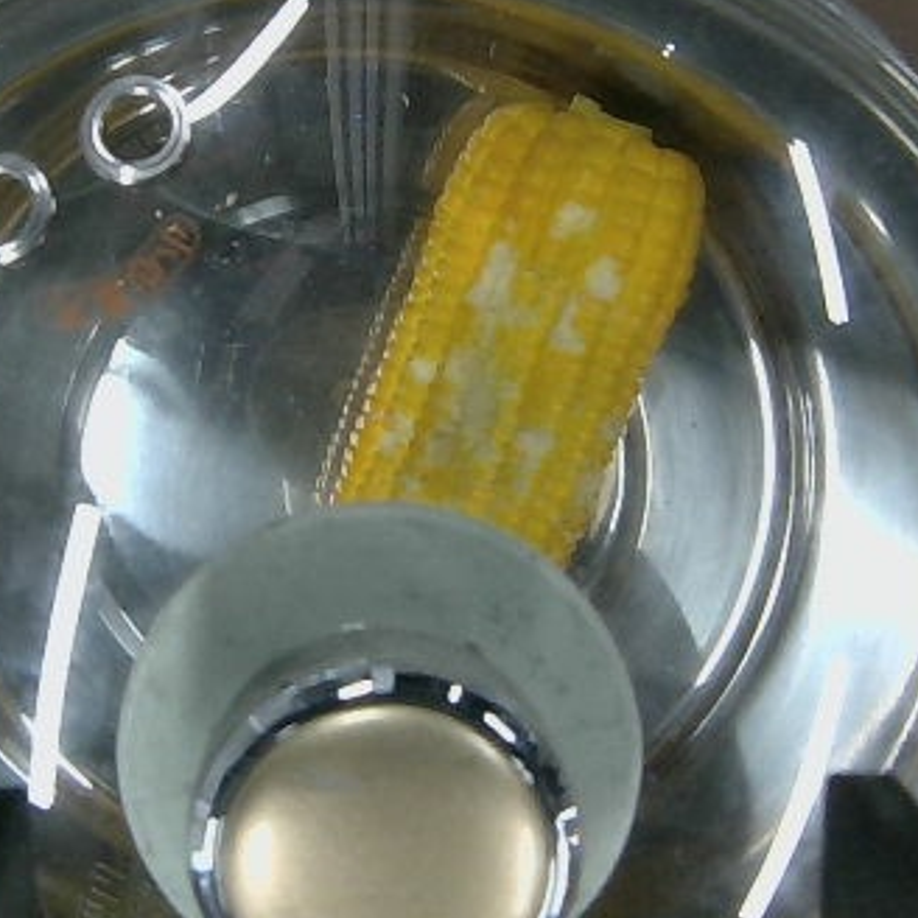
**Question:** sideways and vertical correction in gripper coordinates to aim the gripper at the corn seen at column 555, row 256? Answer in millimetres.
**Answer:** 30 millimetres to the right, then 64 millimetres up

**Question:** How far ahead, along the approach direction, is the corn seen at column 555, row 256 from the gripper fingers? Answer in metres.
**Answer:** ~0.081 metres

